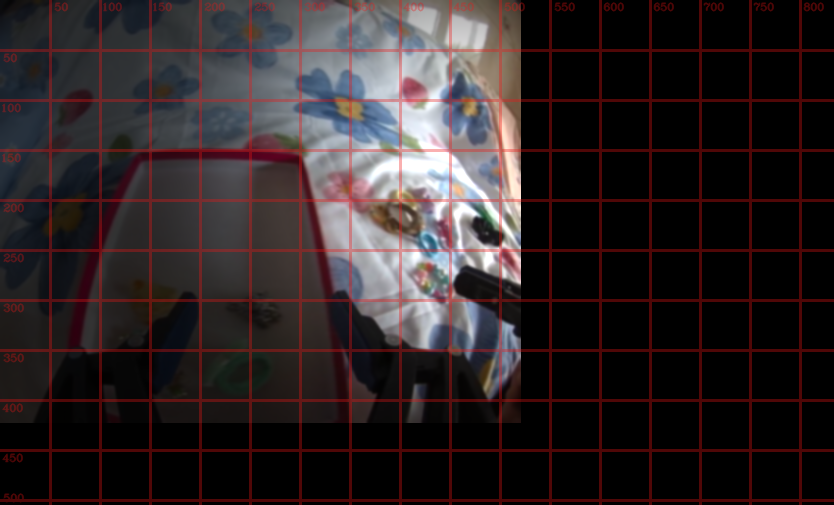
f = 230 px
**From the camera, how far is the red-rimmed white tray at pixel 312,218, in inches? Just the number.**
8.9

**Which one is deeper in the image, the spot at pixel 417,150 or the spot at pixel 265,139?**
spot at pixel 417,150

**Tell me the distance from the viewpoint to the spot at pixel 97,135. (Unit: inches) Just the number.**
14.1

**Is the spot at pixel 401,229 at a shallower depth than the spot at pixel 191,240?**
nope

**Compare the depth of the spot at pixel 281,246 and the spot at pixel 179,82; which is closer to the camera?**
spot at pixel 281,246

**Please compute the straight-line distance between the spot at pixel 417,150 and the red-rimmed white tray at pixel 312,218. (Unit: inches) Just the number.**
17.1

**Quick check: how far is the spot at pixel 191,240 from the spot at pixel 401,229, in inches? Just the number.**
10.3

